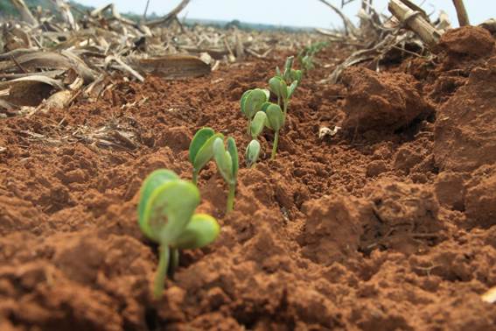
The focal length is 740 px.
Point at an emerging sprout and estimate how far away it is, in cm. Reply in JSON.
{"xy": [172, 221], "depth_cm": 25.8}
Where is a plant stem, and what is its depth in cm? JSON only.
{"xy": [161, 271], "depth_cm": 25.6}
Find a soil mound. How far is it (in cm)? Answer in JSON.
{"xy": [381, 100], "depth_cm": 53.0}
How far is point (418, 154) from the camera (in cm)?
45.6
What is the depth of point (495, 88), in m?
0.460
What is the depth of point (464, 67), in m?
0.559
